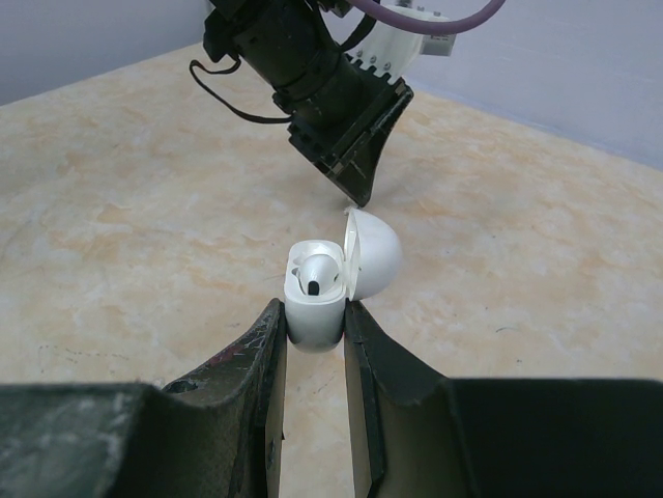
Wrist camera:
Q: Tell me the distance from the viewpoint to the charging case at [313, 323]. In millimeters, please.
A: Around 127 mm
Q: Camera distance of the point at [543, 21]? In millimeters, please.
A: Around 485 mm
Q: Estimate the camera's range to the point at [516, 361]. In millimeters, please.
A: Around 297 mm
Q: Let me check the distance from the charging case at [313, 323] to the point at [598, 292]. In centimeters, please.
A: Around 32.1 cm
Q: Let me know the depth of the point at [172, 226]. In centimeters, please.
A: Around 39.0 cm
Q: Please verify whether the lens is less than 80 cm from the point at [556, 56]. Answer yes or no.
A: Yes
